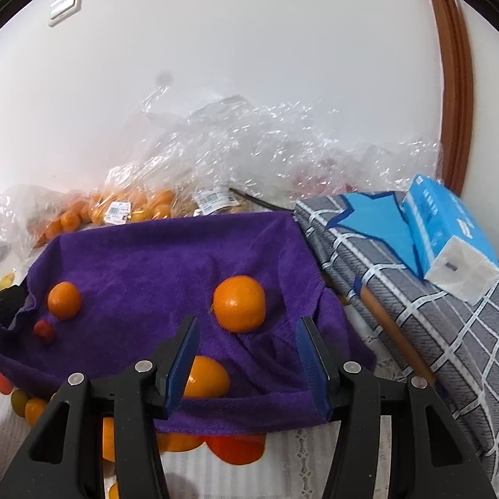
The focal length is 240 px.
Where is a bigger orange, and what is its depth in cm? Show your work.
Location: (240, 303)
Endpoints: (239, 276), (239, 333)
Size in the image = 333 - 276 = 57 px
True size ≈ 4.1 cm
Distance = focal length × true size / size in the image = 240 × 4.1 / 57 = 17.3 cm
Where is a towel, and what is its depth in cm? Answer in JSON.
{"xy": [151, 265], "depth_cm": 25.2}
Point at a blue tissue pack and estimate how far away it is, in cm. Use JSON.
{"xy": [447, 238], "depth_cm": 14.7}
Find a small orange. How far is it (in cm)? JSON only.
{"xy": [205, 378], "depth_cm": 12.4}
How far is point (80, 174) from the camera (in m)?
0.383
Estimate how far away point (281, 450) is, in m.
0.110
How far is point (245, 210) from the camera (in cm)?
29.7
